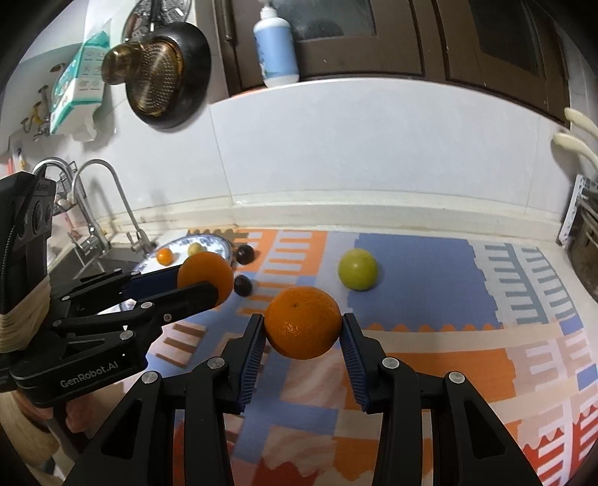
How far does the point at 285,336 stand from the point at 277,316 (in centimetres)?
1.1

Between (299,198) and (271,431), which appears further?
(299,198)

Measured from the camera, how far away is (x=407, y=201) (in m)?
0.342

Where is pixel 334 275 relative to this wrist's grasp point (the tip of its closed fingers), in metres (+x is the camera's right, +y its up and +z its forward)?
(0.040, 0.012, 0.167)

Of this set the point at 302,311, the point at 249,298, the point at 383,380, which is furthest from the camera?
the point at 249,298

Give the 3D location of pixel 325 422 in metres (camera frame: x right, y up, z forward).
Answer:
(0.019, -0.136, 0.154)

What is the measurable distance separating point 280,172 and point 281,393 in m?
0.329

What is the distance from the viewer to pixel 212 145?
1.189 ft

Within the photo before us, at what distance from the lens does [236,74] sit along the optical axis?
32.4 centimetres

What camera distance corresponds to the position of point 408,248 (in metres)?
0.317

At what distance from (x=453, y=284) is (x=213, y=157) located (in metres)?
0.441

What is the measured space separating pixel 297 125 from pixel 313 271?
0.739ft

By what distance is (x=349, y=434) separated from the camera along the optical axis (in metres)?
0.143

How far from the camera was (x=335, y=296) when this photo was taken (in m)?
0.268

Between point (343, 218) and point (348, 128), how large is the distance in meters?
0.151

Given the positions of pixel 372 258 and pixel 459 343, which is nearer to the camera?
pixel 459 343

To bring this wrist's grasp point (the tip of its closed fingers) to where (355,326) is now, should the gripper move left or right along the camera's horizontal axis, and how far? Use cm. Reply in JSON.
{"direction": "right", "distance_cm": 2.3}

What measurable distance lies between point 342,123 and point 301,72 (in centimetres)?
13.8

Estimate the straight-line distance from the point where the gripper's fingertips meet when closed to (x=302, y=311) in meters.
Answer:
0.027

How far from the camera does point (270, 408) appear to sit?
0.170 meters

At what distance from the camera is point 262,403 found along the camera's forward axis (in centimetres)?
17.4

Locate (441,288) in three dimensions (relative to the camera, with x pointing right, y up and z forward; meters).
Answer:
(0.173, -0.039, 0.248)

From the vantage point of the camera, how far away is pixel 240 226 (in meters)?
0.443

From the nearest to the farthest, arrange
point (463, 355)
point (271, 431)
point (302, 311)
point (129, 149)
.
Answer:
1. point (302, 311)
2. point (271, 431)
3. point (463, 355)
4. point (129, 149)

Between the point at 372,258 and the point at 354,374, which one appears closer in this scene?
the point at 354,374

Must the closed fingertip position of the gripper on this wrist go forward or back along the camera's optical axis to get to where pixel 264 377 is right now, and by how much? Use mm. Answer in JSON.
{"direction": "forward", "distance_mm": 67}

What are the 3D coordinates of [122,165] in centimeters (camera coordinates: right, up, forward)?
(-47.0, 23.8, 42.8)
